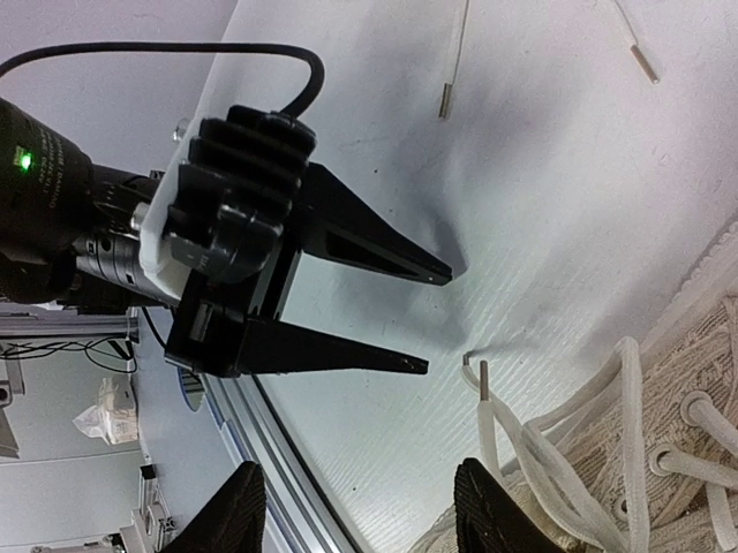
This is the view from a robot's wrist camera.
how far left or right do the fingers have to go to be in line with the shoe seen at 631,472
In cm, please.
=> Right 7cm
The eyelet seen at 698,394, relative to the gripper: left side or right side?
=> Right
